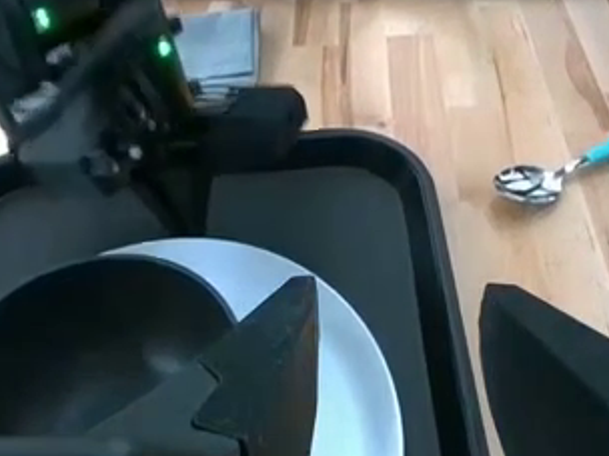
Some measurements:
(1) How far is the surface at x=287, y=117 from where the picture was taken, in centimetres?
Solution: That's 35.7cm.
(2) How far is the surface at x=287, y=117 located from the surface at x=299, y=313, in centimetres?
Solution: My estimate is 27.6cm.
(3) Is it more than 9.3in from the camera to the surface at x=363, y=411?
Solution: Yes.
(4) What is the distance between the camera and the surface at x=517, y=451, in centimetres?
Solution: Estimated at 8.9cm.
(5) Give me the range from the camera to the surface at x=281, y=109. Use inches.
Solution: About 14.0in.
